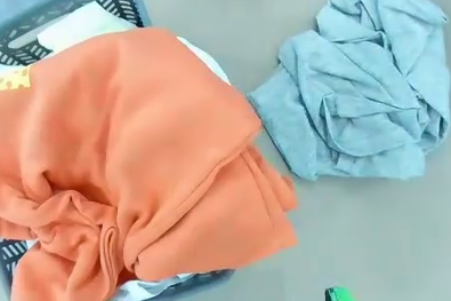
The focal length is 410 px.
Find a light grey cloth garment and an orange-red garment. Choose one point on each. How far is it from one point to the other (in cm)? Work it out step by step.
Light grey cloth garment: pixel (354, 102), depth: about 42.8 cm
Orange-red garment: pixel (111, 153), depth: about 30.9 cm
Offset in the image plane: about 24.3 cm
Depth offset = 42.8 - 30.9 = 11.9 cm
Distance = sqrt(offset in the image plane^2 + depth offset^2) = sqrt(24.3^2 + 11.9^2) = 27.1 cm
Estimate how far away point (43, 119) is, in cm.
30.1
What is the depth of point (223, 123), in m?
0.28
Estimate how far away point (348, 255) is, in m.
0.47
